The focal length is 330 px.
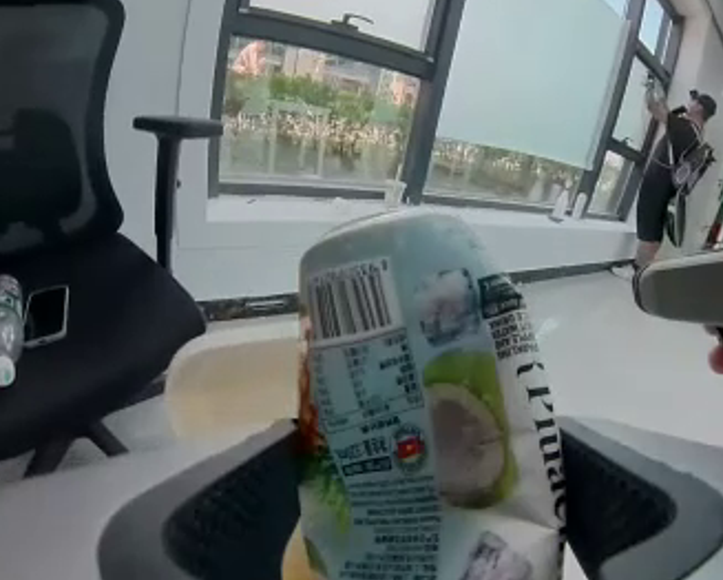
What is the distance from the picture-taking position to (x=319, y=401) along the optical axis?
4.20 inches

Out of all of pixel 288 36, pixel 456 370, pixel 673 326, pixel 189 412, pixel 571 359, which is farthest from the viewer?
pixel 673 326

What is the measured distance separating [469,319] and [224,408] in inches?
8.80

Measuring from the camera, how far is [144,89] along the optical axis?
2.478 ft

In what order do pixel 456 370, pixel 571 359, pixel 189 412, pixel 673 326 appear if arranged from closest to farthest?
pixel 456 370 < pixel 189 412 < pixel 571 359 < pixel 673 326

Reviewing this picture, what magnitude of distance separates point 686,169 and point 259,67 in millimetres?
2692

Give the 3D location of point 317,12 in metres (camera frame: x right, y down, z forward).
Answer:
(-0.206, -1.033, 1.031)

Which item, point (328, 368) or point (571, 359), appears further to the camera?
point (571, 359)

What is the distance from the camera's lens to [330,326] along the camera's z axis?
0.10m

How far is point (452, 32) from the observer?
117.5 centimetres

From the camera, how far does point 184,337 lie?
498 millimetres

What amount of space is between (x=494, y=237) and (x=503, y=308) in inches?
64.23

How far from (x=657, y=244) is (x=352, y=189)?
2319 mm

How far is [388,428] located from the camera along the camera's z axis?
9.9 cm

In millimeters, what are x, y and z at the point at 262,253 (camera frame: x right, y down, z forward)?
(-339, -121, 1130)

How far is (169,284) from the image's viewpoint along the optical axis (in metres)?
0.57

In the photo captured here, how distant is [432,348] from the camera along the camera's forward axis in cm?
9.6

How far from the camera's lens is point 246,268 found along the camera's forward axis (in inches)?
44.65

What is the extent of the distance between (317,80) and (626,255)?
9.286 ft

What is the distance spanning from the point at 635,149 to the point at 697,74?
94.7 centimetres

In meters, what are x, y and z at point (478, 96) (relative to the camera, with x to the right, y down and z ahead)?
(0.571, -0.990, 1.458)

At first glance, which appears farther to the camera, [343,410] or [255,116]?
[255,116]
